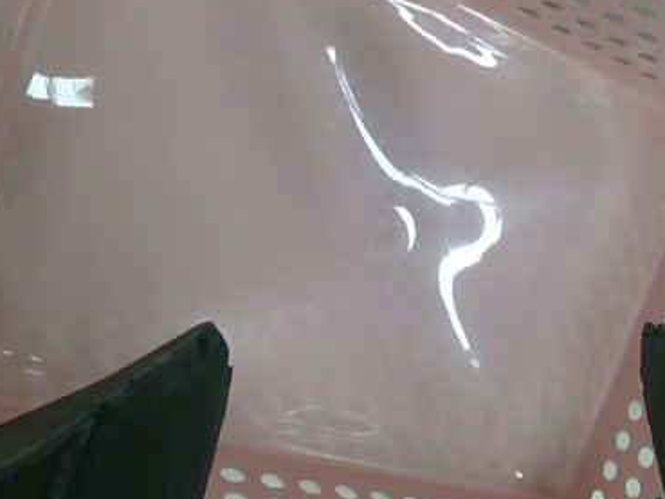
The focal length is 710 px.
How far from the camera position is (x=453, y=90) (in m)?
0.269

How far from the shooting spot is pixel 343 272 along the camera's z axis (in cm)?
27.4

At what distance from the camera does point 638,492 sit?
28.4cm

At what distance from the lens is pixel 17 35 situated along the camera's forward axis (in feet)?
0.744

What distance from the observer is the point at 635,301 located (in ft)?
1.016

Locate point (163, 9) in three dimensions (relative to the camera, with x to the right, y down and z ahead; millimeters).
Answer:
(-55, -79, 240)

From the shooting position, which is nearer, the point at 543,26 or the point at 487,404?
the point at 543,26

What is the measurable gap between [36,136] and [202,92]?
0.054m

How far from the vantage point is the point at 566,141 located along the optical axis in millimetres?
285

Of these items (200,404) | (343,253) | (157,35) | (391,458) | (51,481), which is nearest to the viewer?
(51,481)

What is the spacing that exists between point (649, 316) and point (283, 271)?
167mm

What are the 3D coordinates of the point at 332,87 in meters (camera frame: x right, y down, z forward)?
(0.001, -0.059, 0.258)

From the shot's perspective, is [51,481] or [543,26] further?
[543,26]

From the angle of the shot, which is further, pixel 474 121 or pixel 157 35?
pixel 474 121

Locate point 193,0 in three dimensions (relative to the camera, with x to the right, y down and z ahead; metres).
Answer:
(-0.045, -0.083, 0.242)

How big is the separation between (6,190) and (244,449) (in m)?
0.124

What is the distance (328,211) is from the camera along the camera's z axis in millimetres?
268

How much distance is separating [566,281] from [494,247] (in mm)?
40

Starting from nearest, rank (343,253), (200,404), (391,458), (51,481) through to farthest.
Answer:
(51,481)
(200,404)
(343,253)
(391,458)

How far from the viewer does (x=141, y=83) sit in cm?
24.4

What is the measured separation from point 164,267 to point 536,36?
0.166 m

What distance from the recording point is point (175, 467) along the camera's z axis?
0.124m

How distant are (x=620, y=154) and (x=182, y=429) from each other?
235 millimetres
